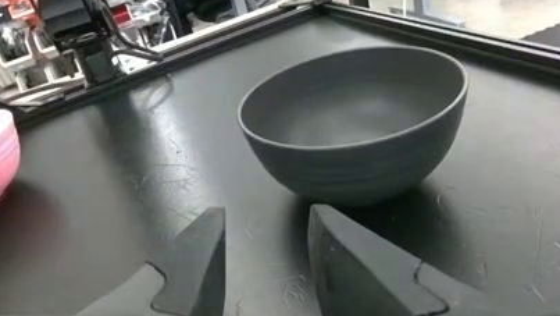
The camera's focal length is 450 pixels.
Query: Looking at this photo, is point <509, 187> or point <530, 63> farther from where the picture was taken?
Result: That would be point <530, 63>.
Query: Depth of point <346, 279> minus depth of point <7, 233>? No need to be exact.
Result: Around -313 mm, I think.
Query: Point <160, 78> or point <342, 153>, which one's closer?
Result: Point <342, 153> is closest.
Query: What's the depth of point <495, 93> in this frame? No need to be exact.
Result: Approximately 429 mm.
